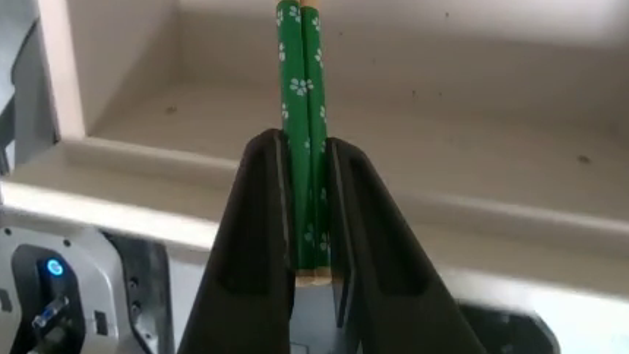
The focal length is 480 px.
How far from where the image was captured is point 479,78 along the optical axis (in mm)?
358

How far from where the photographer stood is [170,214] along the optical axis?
9.13 inches

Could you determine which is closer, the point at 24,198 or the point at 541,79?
the point at 24,198

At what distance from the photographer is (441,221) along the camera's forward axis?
0.242 meters

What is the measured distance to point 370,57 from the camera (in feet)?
1.183

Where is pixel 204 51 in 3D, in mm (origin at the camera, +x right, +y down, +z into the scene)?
(-90, -102, 381)

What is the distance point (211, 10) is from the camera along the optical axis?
368 mm

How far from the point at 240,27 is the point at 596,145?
26.1 centimetres

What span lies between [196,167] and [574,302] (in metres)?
0.185

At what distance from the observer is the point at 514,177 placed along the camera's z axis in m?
0.271

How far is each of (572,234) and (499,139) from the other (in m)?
0.101

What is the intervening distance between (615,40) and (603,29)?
10 millimetres

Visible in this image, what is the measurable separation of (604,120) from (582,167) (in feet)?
0.255

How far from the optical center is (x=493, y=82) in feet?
1.174

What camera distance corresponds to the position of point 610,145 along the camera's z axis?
32.1 centimetres

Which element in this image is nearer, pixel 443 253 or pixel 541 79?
pixel 443 253

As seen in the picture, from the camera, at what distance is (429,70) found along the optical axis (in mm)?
359

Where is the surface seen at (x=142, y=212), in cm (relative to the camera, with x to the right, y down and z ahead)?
(-8.6, 1.8, 23.4)

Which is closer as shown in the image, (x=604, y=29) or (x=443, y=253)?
(x=443, y=253)

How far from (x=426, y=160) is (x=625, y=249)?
102 mm

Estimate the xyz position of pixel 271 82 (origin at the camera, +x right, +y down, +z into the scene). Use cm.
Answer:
(-3.5, -7.5, 37.9)
